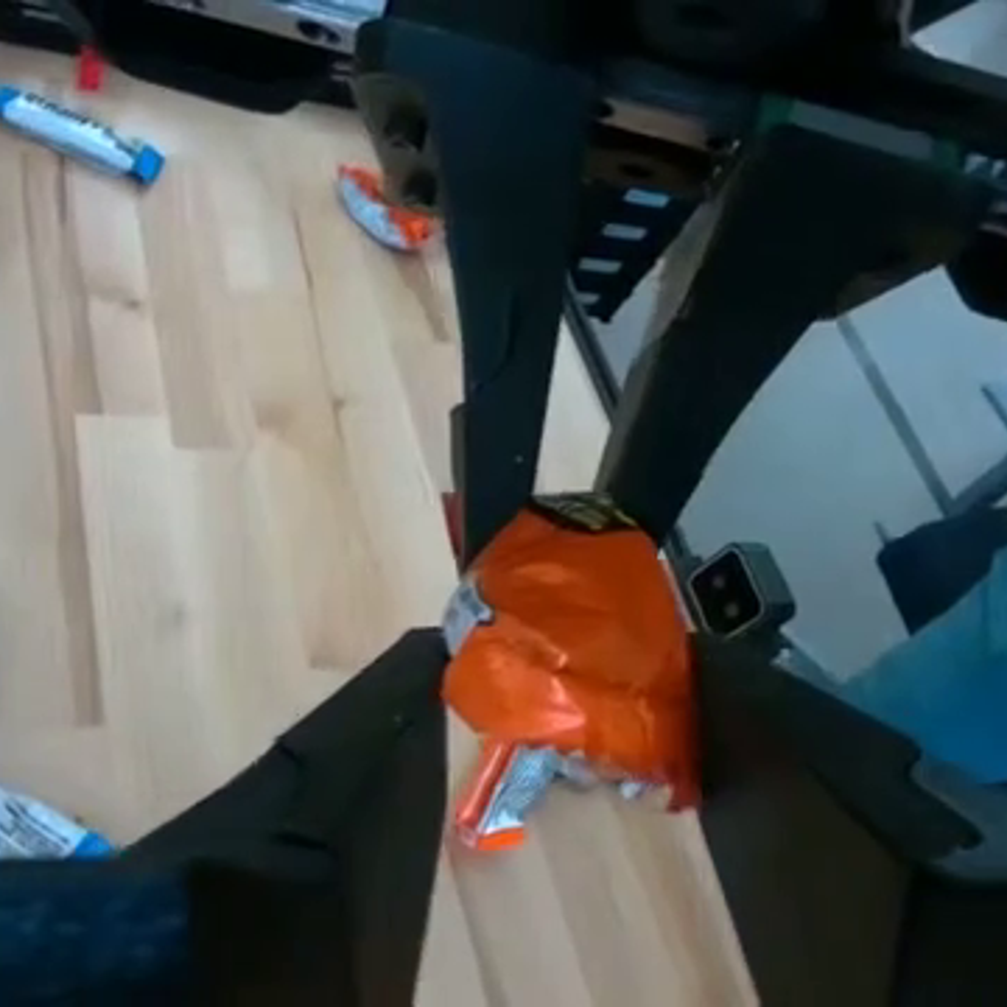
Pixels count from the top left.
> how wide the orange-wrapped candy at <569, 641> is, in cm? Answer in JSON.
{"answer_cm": 2.7}
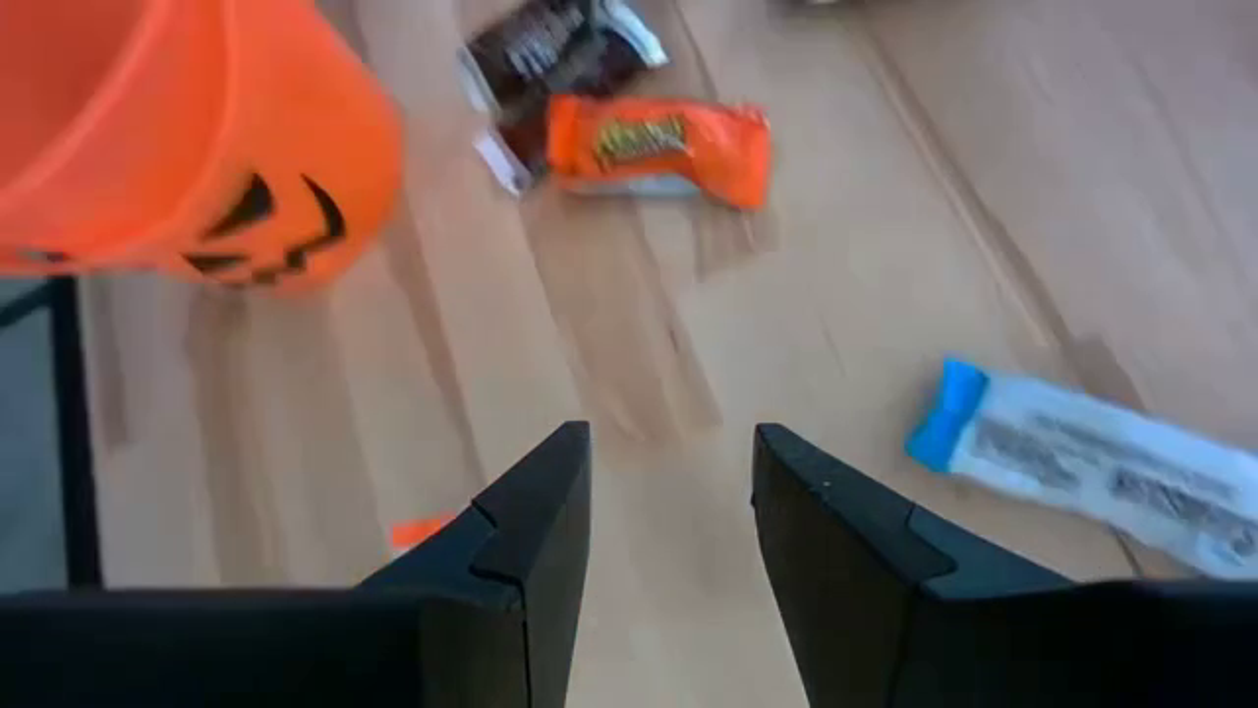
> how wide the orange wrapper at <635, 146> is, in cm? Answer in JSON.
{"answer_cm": 3.1}
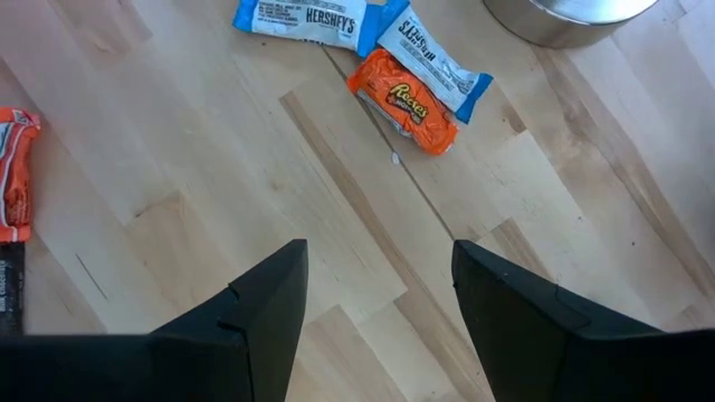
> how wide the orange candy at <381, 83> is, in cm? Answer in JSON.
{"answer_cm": 3.1}
